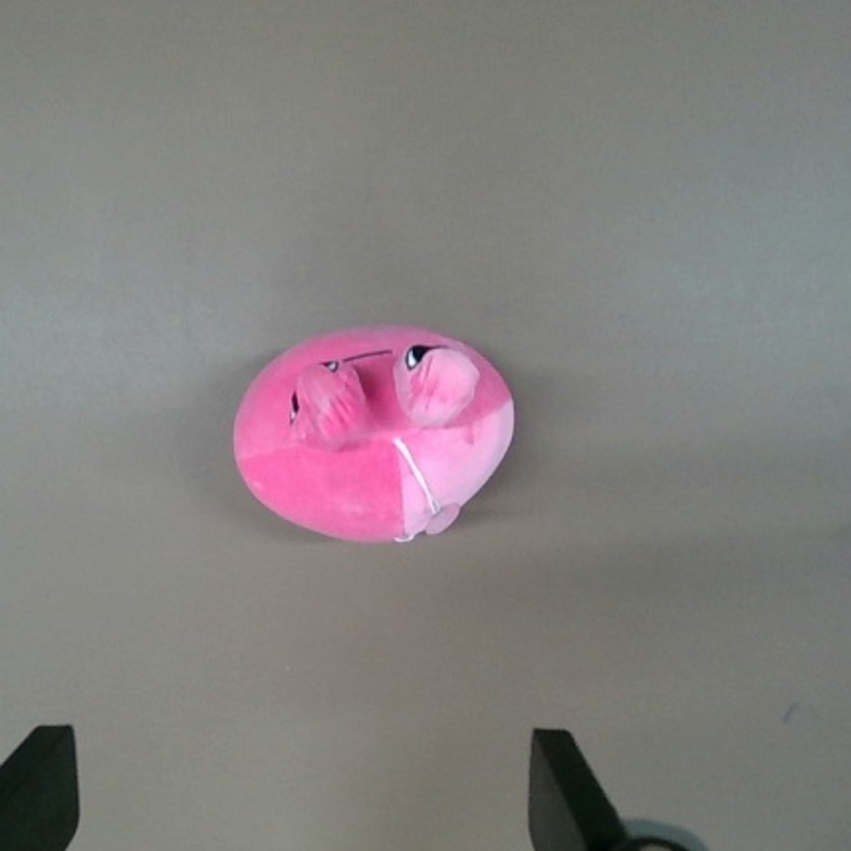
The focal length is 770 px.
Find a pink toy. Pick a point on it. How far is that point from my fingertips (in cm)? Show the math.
Where the fingertips would meet: pixel (303, 775), depth ≈ 16.4 cm
Pink toy: pixel (373, 431), depth ≈ 46.2 cm
Ahead = object depth - fingertip depth = 46.2 - 16.4 = 29.8 cm
Right of the fingertips ≈ 2.4 cm
Down from the fingertips ≈ -9.4 cm
Straight-line distance = sqrt(ahead^2 + right^2 + down^2) = sqrt(29.8^2 + 2.4^2 + (-9.4)^2) = 31.3 cm
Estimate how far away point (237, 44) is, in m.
0.574
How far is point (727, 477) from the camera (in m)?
0.607
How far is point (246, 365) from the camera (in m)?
0.605
